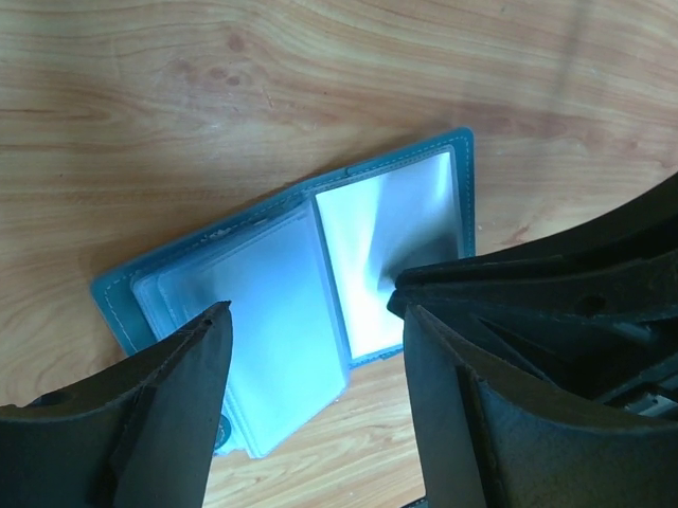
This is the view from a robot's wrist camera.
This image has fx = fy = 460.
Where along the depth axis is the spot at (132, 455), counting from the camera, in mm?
about 68 millimeters
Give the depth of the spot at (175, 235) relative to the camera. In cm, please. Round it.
about 16 centimeters
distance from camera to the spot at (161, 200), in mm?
about 149 millimeters
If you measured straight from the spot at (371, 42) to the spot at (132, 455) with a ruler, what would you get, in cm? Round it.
about 15 centimeters
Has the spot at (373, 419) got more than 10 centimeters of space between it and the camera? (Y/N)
Y
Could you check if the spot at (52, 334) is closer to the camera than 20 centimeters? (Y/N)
Y
